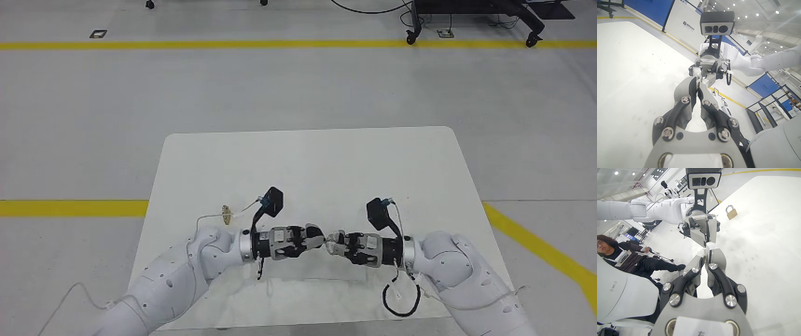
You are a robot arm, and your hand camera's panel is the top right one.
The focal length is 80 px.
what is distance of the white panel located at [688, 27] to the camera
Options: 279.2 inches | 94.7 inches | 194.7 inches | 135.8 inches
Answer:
94.7 inches
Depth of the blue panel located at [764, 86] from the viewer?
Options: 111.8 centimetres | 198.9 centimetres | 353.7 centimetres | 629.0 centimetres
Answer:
353.7 centimetres
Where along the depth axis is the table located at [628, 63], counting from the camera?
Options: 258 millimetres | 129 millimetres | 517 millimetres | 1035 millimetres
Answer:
258 millimetres
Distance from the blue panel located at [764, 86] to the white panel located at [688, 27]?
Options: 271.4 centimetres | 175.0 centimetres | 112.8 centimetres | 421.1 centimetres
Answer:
421.1 centimetres
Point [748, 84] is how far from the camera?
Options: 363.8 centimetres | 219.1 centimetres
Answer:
363.8 centimetres
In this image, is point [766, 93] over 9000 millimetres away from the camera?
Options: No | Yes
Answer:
No
